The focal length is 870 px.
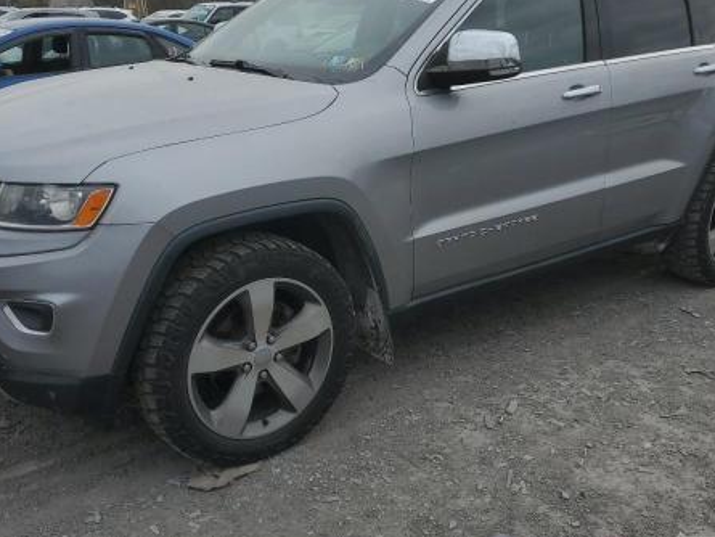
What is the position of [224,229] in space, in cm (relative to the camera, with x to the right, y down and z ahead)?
(-43, -13, 280)

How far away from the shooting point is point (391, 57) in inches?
131

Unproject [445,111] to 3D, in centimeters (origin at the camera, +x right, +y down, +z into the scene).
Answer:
(34, -60, 334)

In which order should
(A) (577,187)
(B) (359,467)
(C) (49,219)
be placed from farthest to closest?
1. (A) (577,187)
2. (B) (359,467)
3. (C) (49,219)

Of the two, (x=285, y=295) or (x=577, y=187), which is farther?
(x=577, y=187)

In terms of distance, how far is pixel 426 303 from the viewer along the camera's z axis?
137 inches

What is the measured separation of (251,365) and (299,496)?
0.46 m

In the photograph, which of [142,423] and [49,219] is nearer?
[49,219]

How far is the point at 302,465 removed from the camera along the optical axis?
123 inches

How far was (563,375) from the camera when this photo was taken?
12.7 ft

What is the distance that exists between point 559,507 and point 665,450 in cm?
59

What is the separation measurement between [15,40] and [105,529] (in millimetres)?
5903

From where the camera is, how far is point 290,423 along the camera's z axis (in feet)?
10.3

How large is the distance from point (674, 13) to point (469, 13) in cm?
150

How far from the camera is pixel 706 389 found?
3.73 m

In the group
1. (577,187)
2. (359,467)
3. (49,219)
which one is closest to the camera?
(49,219)

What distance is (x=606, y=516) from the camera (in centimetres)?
285

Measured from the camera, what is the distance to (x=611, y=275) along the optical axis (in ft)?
16.9

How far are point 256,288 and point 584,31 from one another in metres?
2.07

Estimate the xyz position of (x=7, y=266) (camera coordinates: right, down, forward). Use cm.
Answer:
(-104, -1, 258)

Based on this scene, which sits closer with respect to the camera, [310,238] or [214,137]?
[214,137]

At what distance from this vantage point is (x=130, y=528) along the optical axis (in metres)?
2.80

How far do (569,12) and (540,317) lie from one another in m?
1.54
